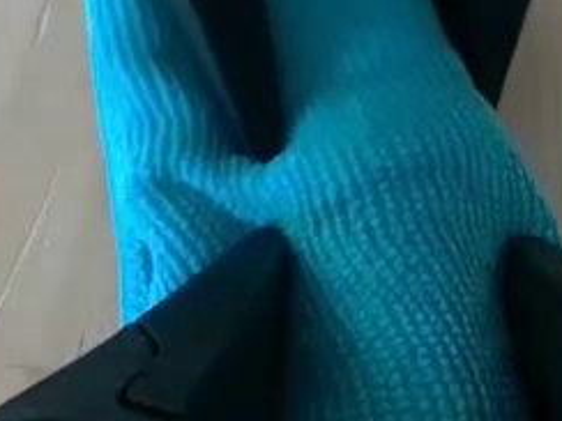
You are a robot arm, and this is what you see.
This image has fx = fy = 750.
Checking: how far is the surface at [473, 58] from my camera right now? around 10.7 cm
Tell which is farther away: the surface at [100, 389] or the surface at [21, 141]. the surface at [21, 141]
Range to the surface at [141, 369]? around 6.7 cm
